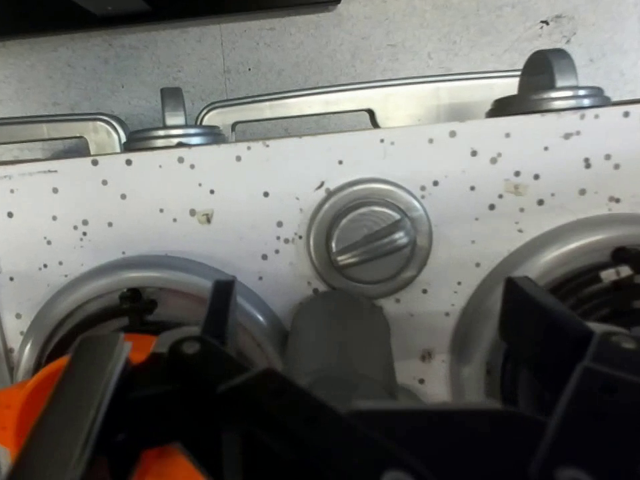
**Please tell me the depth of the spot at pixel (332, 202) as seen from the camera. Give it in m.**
0.212

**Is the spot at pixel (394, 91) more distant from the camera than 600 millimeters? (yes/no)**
No.

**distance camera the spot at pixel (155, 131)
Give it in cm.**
23.9

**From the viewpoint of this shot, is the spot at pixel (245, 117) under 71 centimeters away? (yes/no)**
Yes.

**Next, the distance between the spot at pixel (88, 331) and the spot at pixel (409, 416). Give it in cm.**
17.2

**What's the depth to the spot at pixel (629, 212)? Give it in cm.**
21.8

